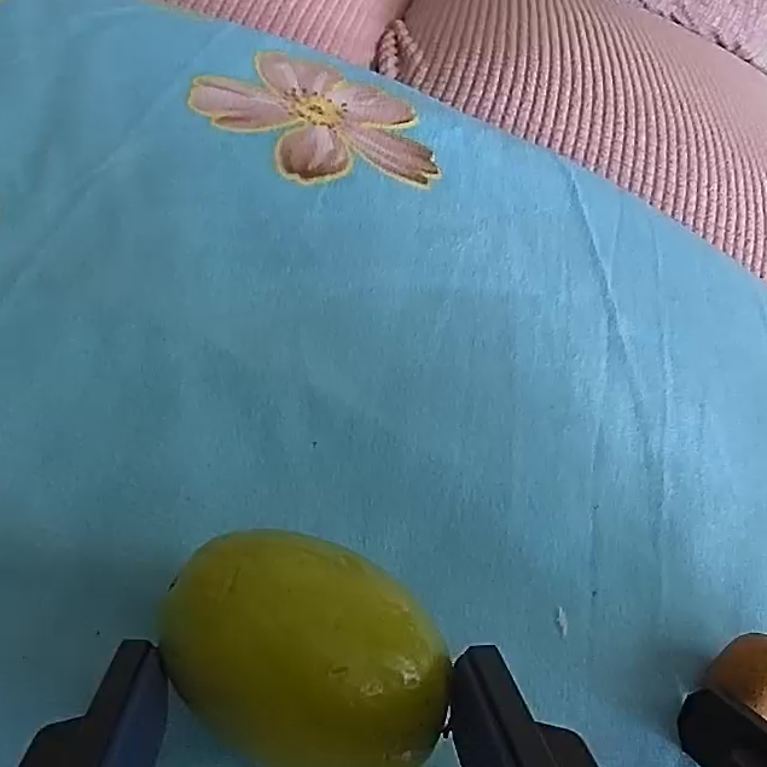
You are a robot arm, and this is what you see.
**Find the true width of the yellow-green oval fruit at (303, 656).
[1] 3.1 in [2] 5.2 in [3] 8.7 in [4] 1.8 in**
4

